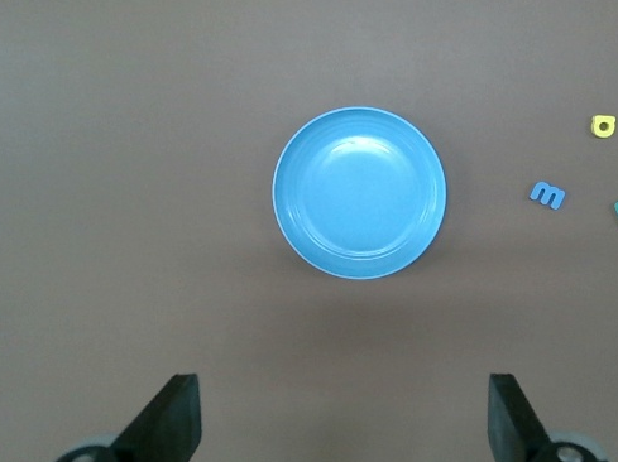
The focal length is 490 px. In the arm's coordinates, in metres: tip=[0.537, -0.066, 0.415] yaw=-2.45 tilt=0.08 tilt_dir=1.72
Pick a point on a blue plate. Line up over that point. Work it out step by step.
Blue plate: at (360, 182)
Going straight down, the gripper lands at: (382, 198)
Error right in the image ≈ -0.025 m
Error up in the image ≈ 0.019 m
Image right, in the arm's axes = (cos(yaw), sin(yaw)) = (cos(-2.45), sin(-2.45)) = (-0.770, -0.638)
Image up, in the arm's axes = (-sin(yaw), cos(yaw)) = (0.638, -0.770)
Move = error right × image right + error up × image up = -0.025 × (-0.770, -0.638) + 0.019 × (0.638, -0.770) = (0.031, 0.001) m
New position = tip + move = (0.537, -0.066) + (0.031, 0.001) = (0.568, -0.065) m
Length of the move = √(0.031² + 0.001²) = 0.031 m
Lined up before the move (within 0.02 m)? 0.031 ≥ 0.02, so no
